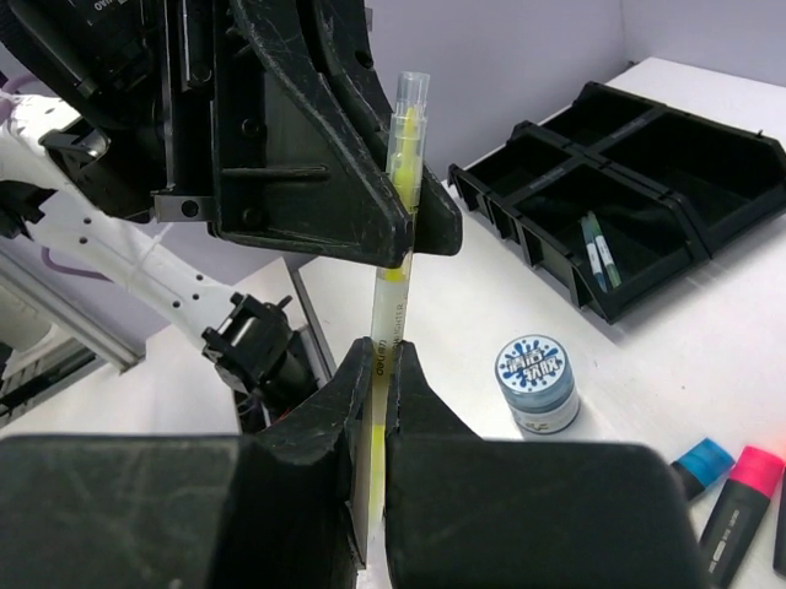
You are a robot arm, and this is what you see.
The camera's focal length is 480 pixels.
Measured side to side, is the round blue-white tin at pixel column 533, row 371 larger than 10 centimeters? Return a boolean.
false

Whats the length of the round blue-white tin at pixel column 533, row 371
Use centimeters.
Around 8.8 centimeters long.

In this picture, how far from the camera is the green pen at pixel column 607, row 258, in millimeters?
I'd estimate 539 millimeters.

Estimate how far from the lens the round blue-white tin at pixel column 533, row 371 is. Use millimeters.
Approximately 412 millimeters.

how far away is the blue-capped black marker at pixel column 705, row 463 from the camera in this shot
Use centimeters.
Roughly 36.2 centimeters.

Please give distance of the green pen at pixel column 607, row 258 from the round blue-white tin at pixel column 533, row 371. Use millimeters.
About 203 millimeters.

